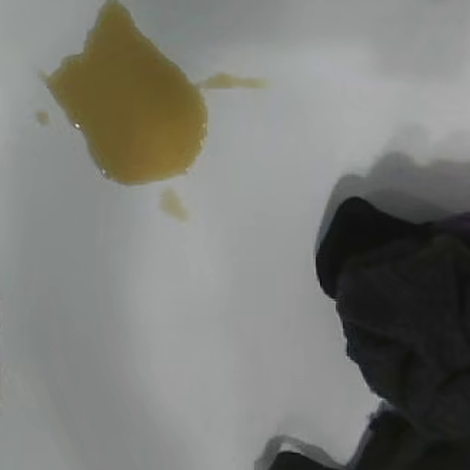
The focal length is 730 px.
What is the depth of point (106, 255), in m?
0.255
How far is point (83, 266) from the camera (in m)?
0.259
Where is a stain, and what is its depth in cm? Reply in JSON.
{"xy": [137, 107], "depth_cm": 23.9}
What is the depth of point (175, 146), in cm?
23.8
